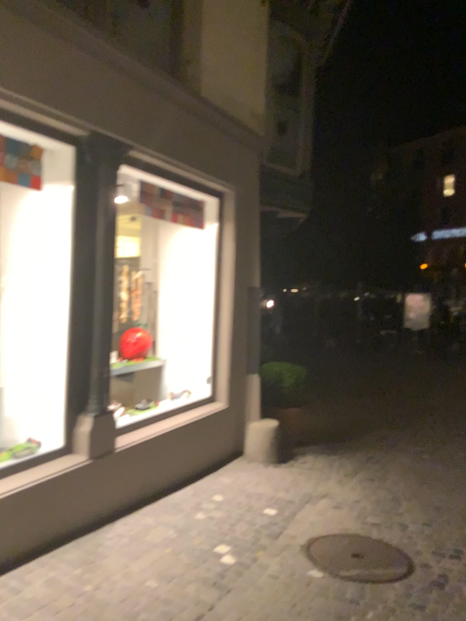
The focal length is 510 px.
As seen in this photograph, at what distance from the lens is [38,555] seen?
326 cm

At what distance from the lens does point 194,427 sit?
4957 mm

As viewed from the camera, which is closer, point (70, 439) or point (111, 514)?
point (70, 439)

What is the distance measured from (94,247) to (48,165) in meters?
0.64

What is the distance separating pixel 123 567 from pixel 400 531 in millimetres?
2113

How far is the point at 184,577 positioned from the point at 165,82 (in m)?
3.85

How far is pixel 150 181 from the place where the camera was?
4363 millimetres

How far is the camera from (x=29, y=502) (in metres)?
3.21

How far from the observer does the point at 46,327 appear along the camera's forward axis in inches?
141

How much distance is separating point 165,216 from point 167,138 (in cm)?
74

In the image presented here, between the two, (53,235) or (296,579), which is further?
(53,235)

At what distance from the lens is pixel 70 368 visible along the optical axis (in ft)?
11.9

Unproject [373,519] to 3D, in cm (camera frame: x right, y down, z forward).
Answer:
(115, 176, 414)

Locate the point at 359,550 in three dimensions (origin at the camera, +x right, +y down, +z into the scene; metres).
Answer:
(0.89, 1.73, 3.57)

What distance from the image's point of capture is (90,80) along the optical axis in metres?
3.47

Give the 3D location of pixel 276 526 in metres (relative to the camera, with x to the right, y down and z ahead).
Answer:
(0.35, 1.73, 3.95)

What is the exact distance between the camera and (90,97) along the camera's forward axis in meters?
3.49

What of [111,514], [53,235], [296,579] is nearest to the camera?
[296,579]

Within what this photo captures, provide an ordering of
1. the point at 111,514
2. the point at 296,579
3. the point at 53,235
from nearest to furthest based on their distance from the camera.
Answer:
1. the point at 296,579
2. the point at 53,235
3. the point at 111,514

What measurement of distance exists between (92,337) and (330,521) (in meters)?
2.38

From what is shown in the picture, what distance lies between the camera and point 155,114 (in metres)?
4.18

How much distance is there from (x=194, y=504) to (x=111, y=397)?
4.26 feet
